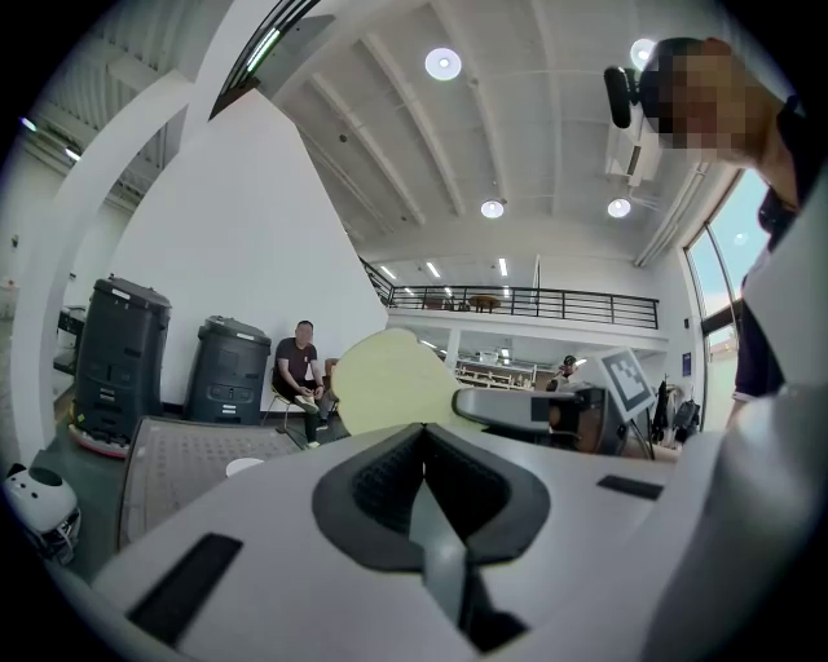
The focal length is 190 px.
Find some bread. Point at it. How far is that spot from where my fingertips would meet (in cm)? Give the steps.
Where the fingertips would meet: pixel (430, 419), depth ≈ 11.0 cm
Bread: pixel (390, 382), depth ≈ 17.4 cm
Forward = object depth - fingertip depth = 17.4 - 11.0 = 6.4 cm
Right of the fingertips ≈ -3.3 cm
Down from the fingertips ≈ -0.6 cm
Straight-line distance = √(forward² + right² + down²) = √(6.4² + (-3.3)² + (-0.6)²) = 7.2 cm
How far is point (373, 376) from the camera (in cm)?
17.6
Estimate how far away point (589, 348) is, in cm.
426.6
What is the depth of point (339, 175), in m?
5.086
